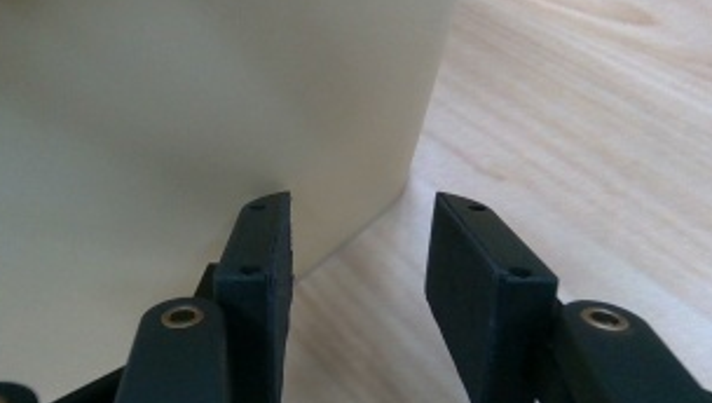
Compute the depth of the surface at (247, 197) in camera coordinates.
(a) 0.027 metres
(b) 0.055 metres
(c) 0.014 metres
(d) 0.110 metres
(d) 0.110 metres
How far away from the viewer does the surface at (703, 200) sit?
(a) 0.170 metres
(b) 0.087 metres
(c) 0.329 metres
(a) 0.170 metres
Distance from camera to the surface at (90, 308) minus distance to the surface at (610, 329): what is it?
(a) 0.014 metres
(b) 0.030 metres
(c) 0.132 metres
(d) 0.063 metres
(b) 0.030 metres
What depth does the camera see the surface at (530, 134) at?
(a) 0.490 metres
(b) 0.110 metres
(c) 0.181 metres
(d) 0.298 metres
(c) 0.181 metres
I need to know if the surface at (464, 331) is closer than 0.04 metres to the camera.
(a) No
(b) Yes
(a) No
Please tell me the depth of the surface at (352, 237) as seen from the camera.
(a) 0.355 metres
(b) 0.074 metres
(c) 0.162 metres
(d) 0.777 metres
(c) 0.162 metres
